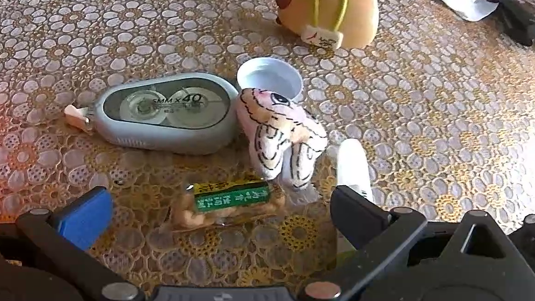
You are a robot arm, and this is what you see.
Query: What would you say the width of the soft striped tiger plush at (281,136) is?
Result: About 0.040 m.
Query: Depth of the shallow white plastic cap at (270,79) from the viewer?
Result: About 0.206 m.
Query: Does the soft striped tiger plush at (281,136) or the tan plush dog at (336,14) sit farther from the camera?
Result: The tan plush dog.
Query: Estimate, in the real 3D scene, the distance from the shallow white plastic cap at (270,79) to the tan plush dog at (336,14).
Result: About 0.066 m.
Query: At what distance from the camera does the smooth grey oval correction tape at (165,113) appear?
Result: About 0.178 m.
